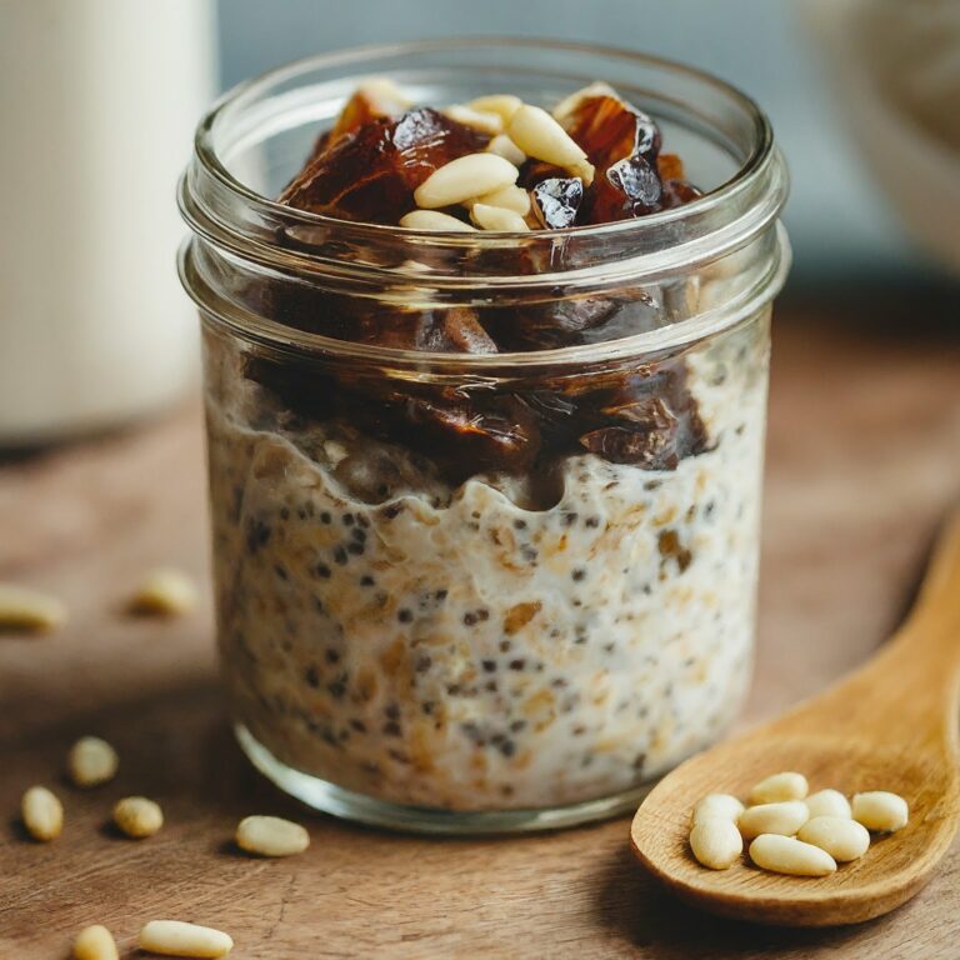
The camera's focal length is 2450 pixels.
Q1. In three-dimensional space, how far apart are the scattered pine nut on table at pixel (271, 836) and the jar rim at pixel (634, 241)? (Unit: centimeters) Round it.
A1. 10 cm

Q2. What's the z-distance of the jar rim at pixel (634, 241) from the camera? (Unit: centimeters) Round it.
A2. 32 cm

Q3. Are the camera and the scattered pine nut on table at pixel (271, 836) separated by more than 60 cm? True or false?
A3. false

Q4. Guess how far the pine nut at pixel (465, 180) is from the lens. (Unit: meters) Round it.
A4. 0.32 m

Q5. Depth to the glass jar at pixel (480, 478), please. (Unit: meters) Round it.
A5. 0.32 m

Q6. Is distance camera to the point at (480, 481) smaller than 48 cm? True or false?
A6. true

